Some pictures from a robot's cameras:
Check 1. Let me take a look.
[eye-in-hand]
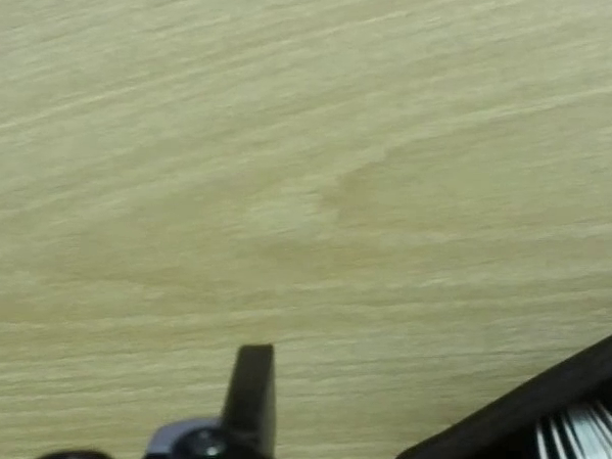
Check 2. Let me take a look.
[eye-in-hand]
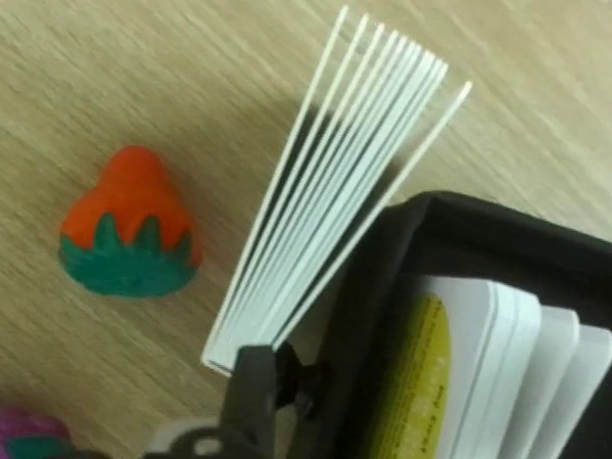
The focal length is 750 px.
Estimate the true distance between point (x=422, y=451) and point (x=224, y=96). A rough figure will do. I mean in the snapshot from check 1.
approx. 0.16 m
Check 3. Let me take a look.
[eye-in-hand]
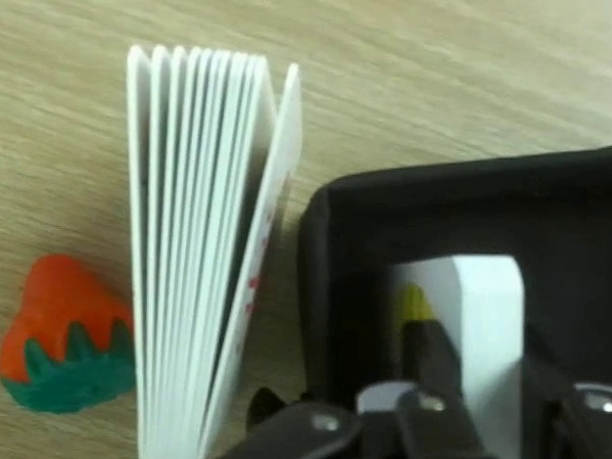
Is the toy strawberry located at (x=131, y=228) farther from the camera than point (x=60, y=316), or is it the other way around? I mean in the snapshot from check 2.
point (x=60, y=316)
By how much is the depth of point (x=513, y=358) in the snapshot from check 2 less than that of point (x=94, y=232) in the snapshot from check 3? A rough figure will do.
0.10 m
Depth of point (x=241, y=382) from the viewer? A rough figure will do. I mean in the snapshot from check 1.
approx. 0.14 m
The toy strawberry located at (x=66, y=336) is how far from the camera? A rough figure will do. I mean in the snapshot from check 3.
approx. 0.21 m
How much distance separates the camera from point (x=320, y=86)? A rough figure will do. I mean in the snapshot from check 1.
approx. 0.29 m
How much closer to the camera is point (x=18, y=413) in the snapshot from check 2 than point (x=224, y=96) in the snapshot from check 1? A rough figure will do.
0.06 m
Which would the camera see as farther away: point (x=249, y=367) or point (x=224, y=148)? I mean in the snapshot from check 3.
point (x=249, y=367)
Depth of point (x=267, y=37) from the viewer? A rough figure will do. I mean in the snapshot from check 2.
approx. 0.28 m
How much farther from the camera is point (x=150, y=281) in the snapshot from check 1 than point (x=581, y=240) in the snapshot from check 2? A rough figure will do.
0.10 m
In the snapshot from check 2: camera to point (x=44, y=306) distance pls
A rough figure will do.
approx. 0.27 m
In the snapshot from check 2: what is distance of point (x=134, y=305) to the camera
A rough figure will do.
approx. 0.27 m
